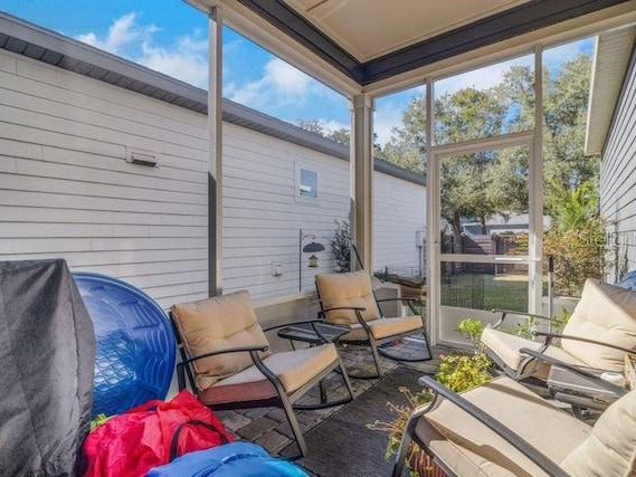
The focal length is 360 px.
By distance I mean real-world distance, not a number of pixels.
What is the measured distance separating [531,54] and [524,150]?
3.01 feet

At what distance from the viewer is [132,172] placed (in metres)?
2.56

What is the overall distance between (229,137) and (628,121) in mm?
3893

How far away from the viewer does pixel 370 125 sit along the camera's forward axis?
460cm

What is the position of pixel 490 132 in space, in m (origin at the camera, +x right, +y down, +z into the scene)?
(1.77, -1.09, 3.71)

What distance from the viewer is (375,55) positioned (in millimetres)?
4239

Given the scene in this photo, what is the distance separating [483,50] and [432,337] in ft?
10.0

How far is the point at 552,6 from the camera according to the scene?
323cm

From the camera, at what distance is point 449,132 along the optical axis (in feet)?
13.0

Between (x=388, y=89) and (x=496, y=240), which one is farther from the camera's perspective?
(x=388, y=89)

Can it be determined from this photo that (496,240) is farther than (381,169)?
No

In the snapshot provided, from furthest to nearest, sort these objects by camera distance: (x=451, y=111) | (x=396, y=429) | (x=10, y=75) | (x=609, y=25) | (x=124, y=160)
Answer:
(x=451, y=111) > (x=609, y=25) > (x=124, y=160) > (x=10, y=75) > (x=396, y=429)

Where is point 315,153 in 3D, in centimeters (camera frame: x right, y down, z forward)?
(-3, -98, 412)

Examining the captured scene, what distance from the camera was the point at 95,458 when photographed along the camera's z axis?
1.42 m

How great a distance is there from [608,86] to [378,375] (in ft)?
12.3

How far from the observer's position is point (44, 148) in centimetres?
213

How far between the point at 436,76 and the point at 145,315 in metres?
3.76

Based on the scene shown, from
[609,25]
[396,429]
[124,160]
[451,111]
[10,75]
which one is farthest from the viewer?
[451,111]

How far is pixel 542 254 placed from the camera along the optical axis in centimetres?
341

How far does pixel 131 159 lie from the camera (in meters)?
2.56

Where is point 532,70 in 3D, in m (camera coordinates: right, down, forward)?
(2.07, -1.62, 3.48)

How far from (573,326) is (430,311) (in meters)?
1.58
